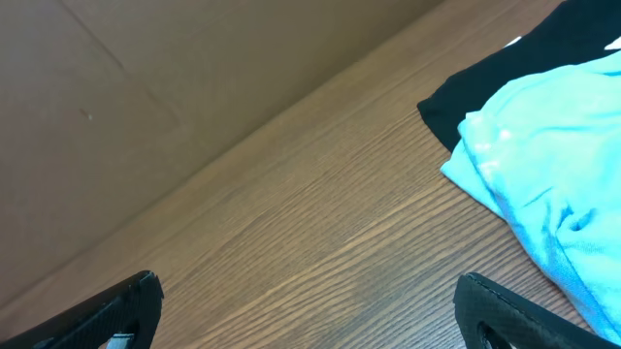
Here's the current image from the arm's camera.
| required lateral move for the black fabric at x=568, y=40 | right |
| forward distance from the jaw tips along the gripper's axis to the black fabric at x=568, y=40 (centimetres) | 30.1 |
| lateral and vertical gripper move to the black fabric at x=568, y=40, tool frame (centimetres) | right: 28.3 and up: 6.2 |
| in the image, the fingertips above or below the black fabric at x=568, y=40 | below |
